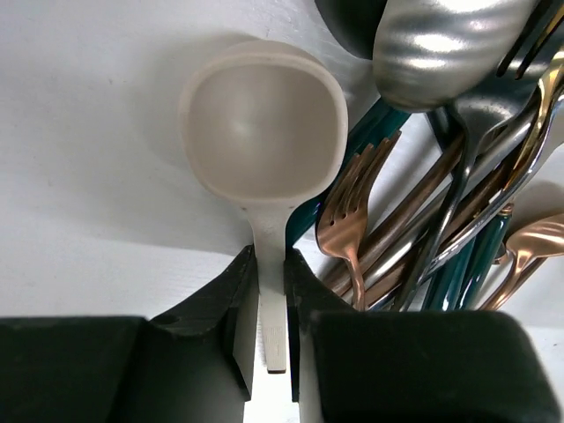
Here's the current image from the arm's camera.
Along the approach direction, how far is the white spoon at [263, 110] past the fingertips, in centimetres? 0.9 cm
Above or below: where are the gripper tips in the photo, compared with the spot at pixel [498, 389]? above
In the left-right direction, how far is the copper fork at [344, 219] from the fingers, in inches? right: 1.1 in
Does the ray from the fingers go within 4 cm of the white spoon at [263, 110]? no
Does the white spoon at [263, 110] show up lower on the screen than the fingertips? no
